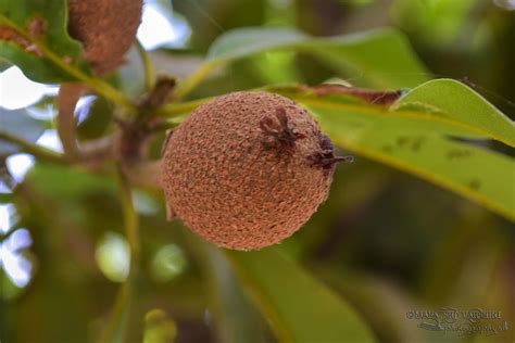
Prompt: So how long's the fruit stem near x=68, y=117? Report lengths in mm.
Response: 25 mm.

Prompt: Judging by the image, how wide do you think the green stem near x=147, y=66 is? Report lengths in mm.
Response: 4 mm.

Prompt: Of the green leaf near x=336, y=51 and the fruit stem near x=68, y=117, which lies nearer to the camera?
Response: The fruit stem.

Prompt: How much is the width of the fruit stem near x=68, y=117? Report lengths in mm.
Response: 6 mm.

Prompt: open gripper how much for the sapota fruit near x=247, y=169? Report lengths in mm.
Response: 51 mm.

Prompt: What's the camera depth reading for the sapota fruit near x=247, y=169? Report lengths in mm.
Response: 298 mm.

